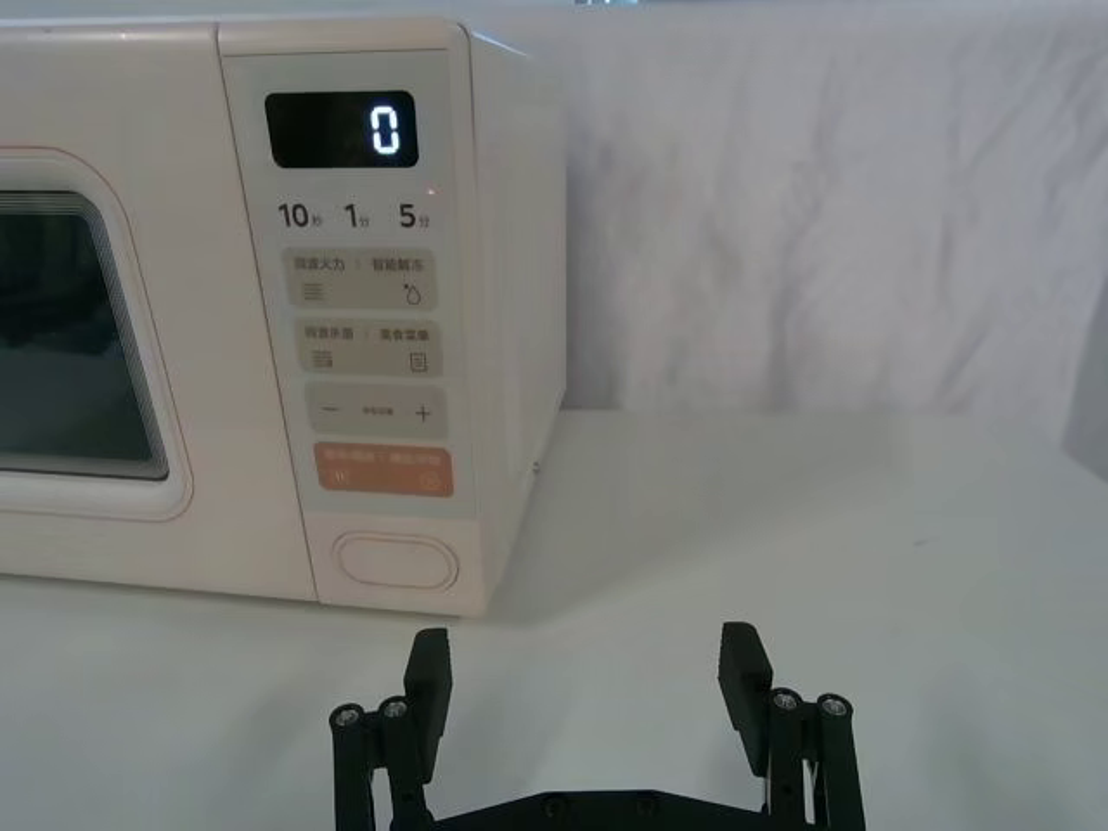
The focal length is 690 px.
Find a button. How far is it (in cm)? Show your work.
Location: (390, 561)
Edge pixels: (336, 557), (455, 565)
Size in the image = √((455 - 336)² + (565 - 557)²) = 119 px
Actual size ≈ 5.4 cm
Depth = focal length × actual size / size in the image = 690 × 5.4 / 119 = 31.3 cm
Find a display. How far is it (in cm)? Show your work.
Location: (317, 128)
Edge pixels: (269, 131), (416, 128)
Size in the image = √((416 - 269)² + (131 - 128)²) = 147 px
Actual size ≈ 5.2 cm
Depth = focal length × actual size / size in the image = 690 × 5.2 / 147 = 24.4 cm
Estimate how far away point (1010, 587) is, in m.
0.347
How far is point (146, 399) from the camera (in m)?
0.287
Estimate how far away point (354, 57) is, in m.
0.218
